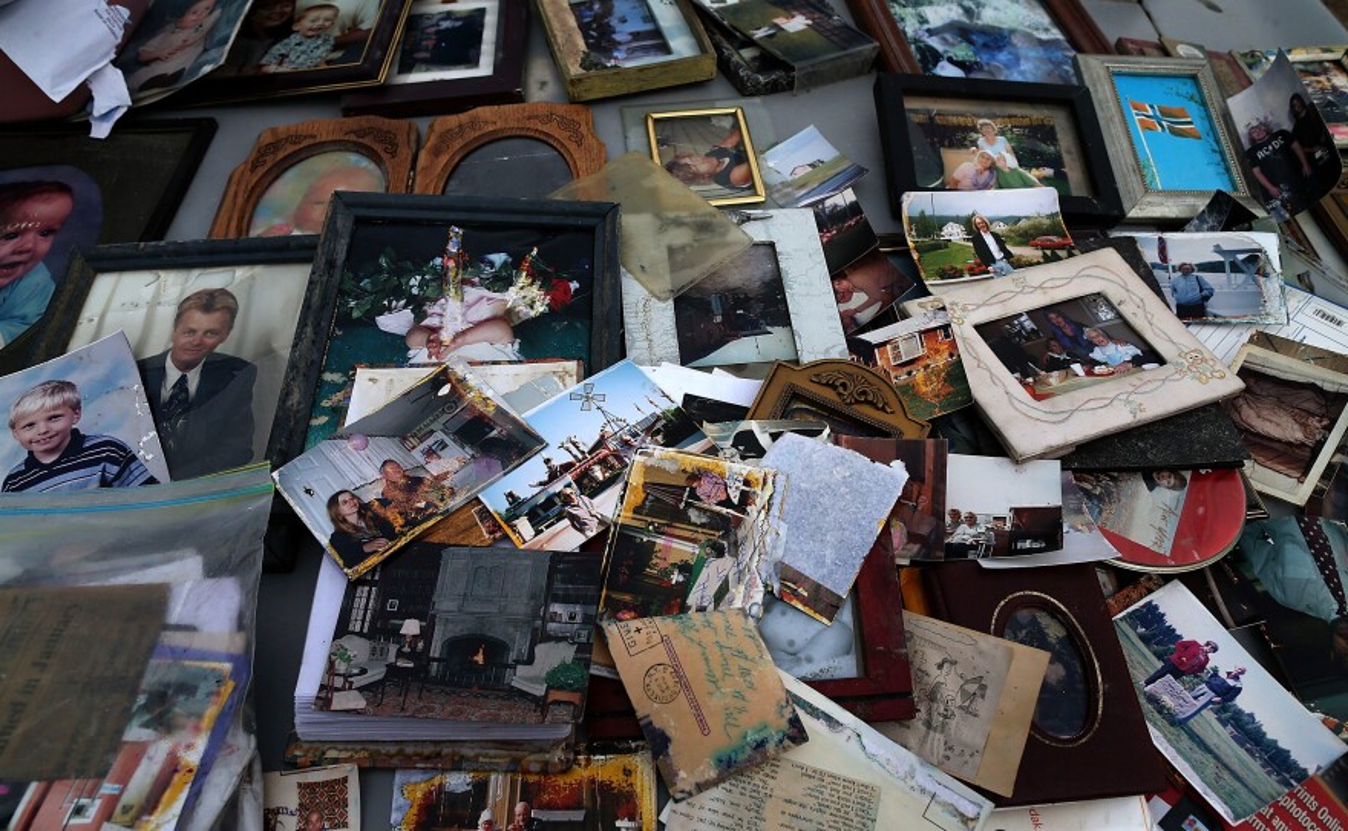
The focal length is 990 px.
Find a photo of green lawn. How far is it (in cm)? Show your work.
Location: (1203, 744)
Endpoints: (1114, 624), (1259, 808)
Span in pixels = sqrt((1259 - 1114)**2 + (808 - 624)**2) = 234 px
Physical span ~ 14.5 cm
Depth = focal length * physical span / span in pixels = 990 * 14.5 / 234 = 61.3 cm
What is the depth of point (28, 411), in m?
0.64
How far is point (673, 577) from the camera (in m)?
0.59
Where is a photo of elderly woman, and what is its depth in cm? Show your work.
Location: (993, 147)
Endpoints: (909, 134), (1080, 161)
Span in pixels = sqrt((1080 - 909)**2 + (161 - 134)**2) = 173 px
Physical span ~ 15.2 cm
Depth = focal length * physical span / span in pixels = 990 * 15.2 / 173 = 87.0 cm
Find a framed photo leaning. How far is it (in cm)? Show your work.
Location: (495, 282)
Endpoints: (327, 307), (615, 264)
Span in pixels = sqrt((615 - 327)**2 + (307 - 264)**2) = 291 px
Physical span ~ 21.0 cm
Depth = focal length * physical span / span in pixels = 990 * 21.0 / 291 = 71.4 cm
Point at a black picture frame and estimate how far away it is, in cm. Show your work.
Location: (467, 220)
Endpoints: (314, 266), (615, 250)
Span in pixels = sqrt((615 - 314)**2 + (266 - 250)**2) = 301 px
Physical span ~ 22.0 cm
Depth = focal length * physical span / span in pixels = 990 * 22.0 / 301 = 72.4 cm
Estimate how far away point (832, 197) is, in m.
0.82
